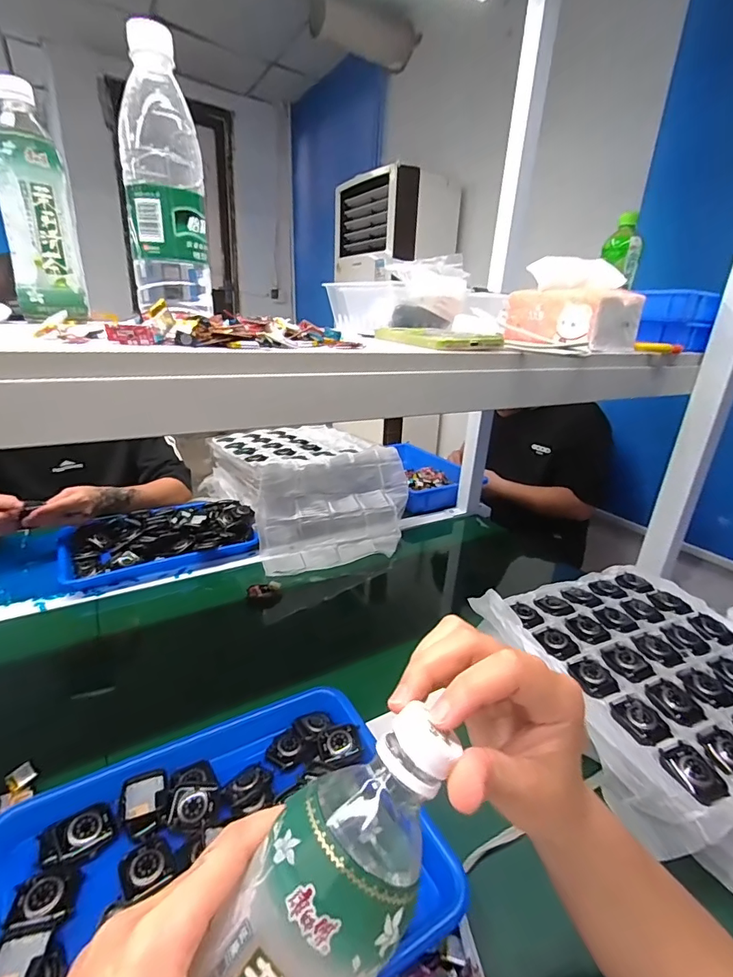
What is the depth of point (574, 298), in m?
0.506
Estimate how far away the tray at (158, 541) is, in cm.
84.3
